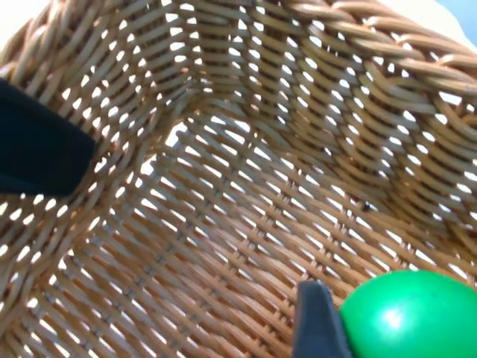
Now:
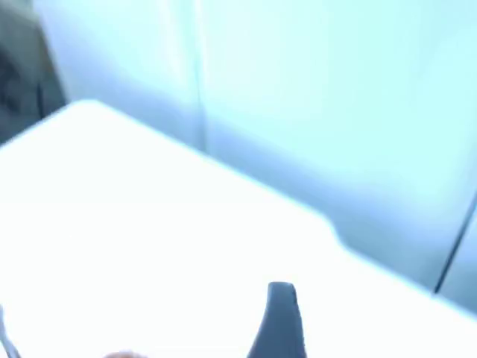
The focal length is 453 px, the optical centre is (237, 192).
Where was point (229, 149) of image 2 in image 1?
out of view
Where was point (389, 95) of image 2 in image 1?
out of view
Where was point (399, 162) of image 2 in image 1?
out of view
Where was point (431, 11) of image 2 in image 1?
out of view
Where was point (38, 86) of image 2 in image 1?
out of view
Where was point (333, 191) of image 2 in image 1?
out of view
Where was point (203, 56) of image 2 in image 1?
out of view
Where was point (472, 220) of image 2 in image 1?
out of view
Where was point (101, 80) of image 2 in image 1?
out of view
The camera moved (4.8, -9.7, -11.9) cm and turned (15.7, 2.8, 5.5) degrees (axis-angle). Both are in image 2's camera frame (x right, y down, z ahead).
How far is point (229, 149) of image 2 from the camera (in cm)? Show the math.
Same point in image 1: out of view, so can't triangulate
Estimated depth: about 66.7 cm
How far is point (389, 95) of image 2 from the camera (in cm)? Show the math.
Same point in image 1: out of view, so can't triangulate
Estimated depth: about 43.9 cm
